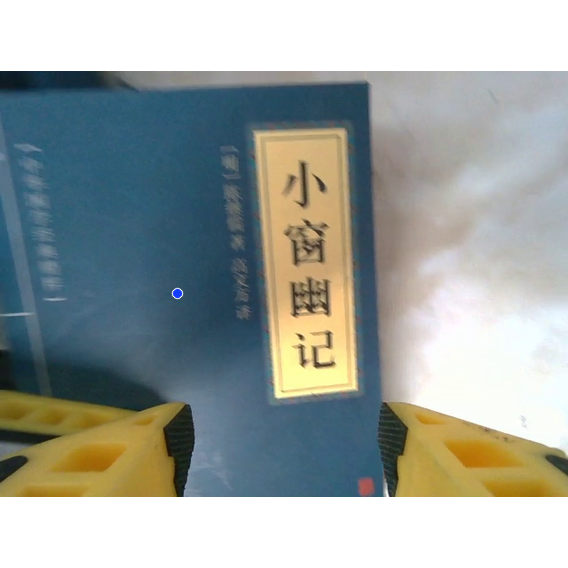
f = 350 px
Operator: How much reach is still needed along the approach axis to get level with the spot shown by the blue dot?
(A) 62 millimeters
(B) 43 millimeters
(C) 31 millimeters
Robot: C
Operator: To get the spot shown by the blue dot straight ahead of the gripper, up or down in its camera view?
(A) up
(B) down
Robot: A
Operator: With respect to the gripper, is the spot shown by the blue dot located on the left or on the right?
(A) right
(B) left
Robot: B
